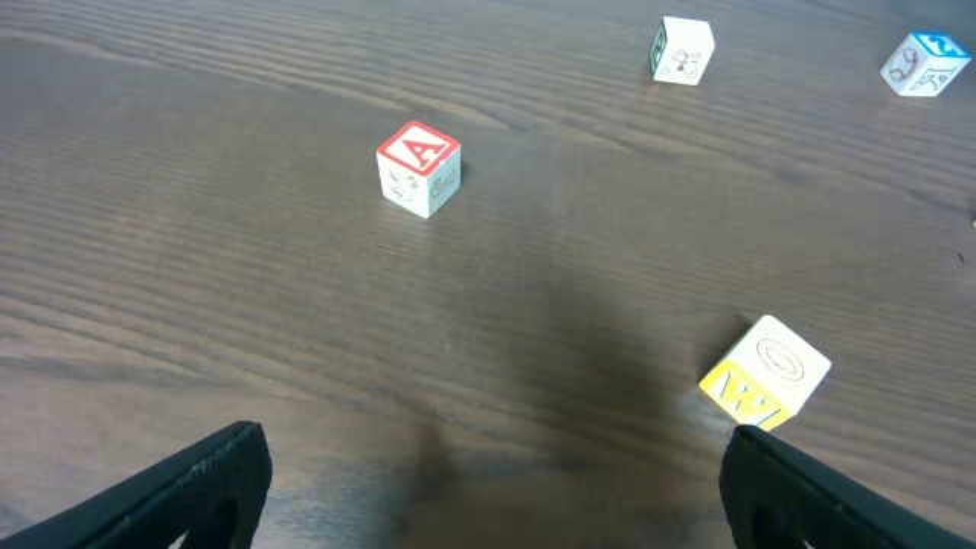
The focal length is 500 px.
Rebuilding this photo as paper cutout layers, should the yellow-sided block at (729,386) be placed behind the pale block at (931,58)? no
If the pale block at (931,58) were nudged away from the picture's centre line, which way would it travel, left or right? right
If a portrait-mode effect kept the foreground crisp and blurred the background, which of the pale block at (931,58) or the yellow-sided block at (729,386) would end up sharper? the yellow-sided block
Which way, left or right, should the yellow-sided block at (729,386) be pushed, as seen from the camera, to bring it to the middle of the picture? left
